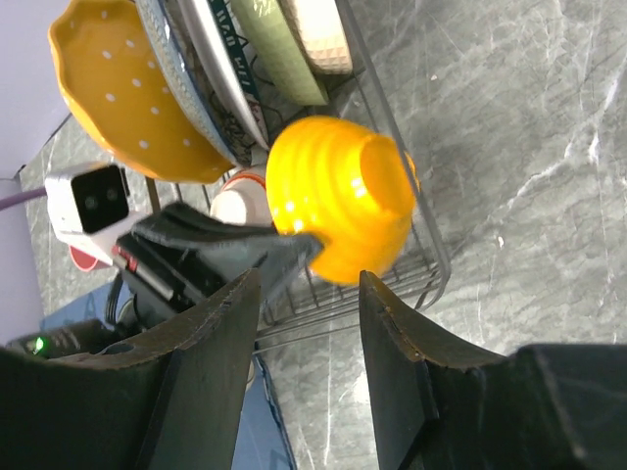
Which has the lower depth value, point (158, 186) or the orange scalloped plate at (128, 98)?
the orange scalloped plate at (128, 98)
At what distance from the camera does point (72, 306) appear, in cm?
69.4 centimetres
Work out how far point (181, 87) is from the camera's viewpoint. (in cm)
26.8 centimetres
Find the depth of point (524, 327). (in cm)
30.5 centimetres
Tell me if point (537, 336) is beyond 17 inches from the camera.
no
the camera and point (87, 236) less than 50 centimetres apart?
yes
